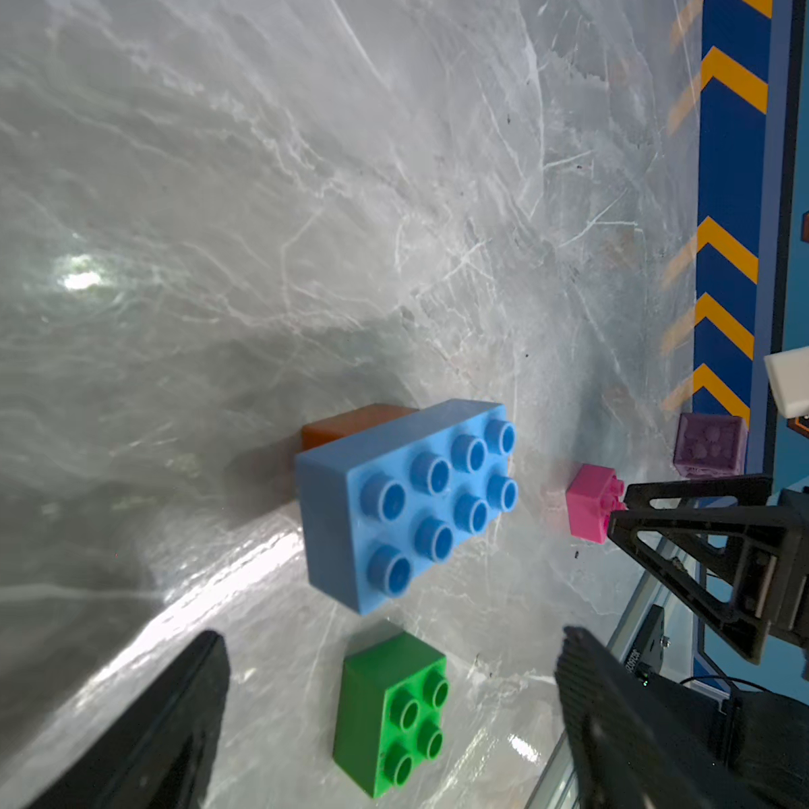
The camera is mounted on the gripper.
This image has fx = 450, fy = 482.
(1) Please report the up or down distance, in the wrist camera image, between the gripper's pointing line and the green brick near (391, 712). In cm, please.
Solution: down: 5.5 cm
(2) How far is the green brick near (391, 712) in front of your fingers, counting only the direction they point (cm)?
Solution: 2.1 cm
